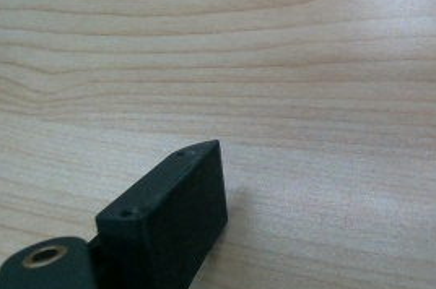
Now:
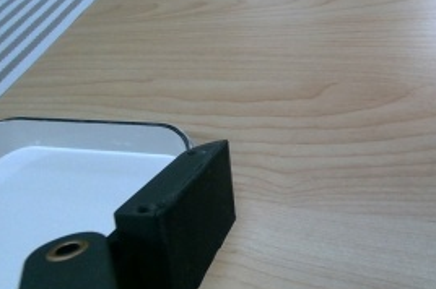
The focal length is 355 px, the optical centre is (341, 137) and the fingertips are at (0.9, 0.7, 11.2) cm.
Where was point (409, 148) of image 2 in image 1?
[238, 46]
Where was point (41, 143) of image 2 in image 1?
out of view
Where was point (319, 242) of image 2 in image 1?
[73, 171]
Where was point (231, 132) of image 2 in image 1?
out of view
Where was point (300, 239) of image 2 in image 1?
[45, 166]
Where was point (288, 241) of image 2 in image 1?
[27, 169]
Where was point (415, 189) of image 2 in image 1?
[234, 99]
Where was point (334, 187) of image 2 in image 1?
[118, 94]
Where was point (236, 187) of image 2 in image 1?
out of view
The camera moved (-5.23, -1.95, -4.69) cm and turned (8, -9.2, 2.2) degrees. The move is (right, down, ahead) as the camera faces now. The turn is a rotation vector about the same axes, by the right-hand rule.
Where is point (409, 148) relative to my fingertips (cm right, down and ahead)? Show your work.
Same point in image 1: (238, 46)
Lens distortion: small
With the camera's turn undone = (238, 46) rotated by (-8, 9.2, -2.2) degrees = (297, 102)
Shift in x = 297 − 409 = -112 px
Pixels from centre = 297 − 341 = -44 px
Depth = (focal length × move right − pixels from centre × move ahead) / shift = (355 × (-5.23) − (-44) × (-4.69)) / (-112) = (-1856.65 − 206.36) / (-112) = -2063.01 / (-112) = 18.4 cm
Right of the camera = (x − centre x) × depth / focal length = (409 − 341) × 18.4 / 355 = 3.5 cm
Down from the camera = (y − centre y) × depth / focal length = (148 − 137) × 18.4 / 355 = 0.6 cm
Offset = (right, down, depth) − fingertips = (3.5, 0.6, 18.4) − (0.9, 0.7, 11.2) = (2.6, -0.1, 7.2) cm
Between the fingers? no
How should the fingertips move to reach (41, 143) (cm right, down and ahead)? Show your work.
Same point in image 1: out of view, so can't triangulate
Depth by eye ≈ 22.1 cm
Right of the camera ≈ -18.9 cm
Down from the camera ≈ 0.4 cm
Offset = (right, down, depth) − fingertips = (-18.9, 0.4, 22.1) − (0.9, 0.7, 11.2) = (-19.8, -0.3, 10.9) cm
Between the fingers? no
